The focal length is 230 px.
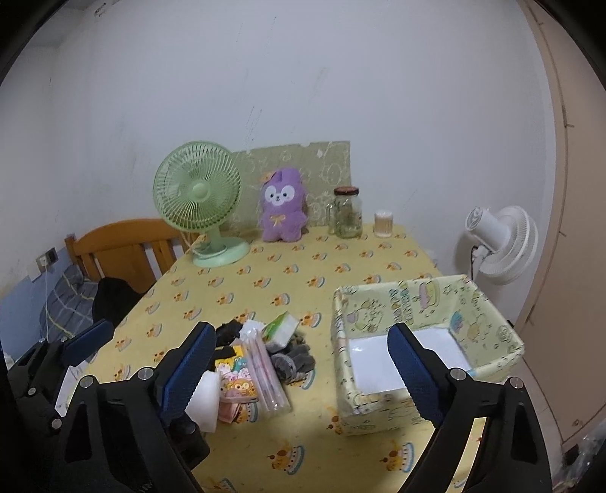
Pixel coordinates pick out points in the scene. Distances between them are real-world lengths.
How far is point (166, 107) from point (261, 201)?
0.513 m

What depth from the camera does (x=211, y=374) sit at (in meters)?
0.223

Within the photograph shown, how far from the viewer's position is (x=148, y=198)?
29.08 inches

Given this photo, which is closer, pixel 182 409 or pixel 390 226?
pixel 182 409

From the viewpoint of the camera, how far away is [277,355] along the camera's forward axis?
268mm

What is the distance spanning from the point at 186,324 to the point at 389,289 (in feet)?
1.167

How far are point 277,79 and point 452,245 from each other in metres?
0.854

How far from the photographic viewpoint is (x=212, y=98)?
0.581 m

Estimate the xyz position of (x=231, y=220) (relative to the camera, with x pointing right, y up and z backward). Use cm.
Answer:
(-24.3, 14.2, -78.3)

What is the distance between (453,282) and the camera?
0.271 meters

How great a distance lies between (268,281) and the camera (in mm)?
500

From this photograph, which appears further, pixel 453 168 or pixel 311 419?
pixel 453 168

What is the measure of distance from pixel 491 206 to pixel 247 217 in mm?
944

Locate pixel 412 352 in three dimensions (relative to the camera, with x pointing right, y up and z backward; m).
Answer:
(0.047, -0.039, -0.086)

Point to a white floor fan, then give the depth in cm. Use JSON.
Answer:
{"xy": [500, 242], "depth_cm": 54.9}

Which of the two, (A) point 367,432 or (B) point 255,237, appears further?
(B) point 255,237

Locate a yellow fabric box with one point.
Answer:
(424,341)

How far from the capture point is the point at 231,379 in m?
0.242

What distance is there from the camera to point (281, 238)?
0.686 m

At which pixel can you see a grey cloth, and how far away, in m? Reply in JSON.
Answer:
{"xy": [292, 362], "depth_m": 0.264}
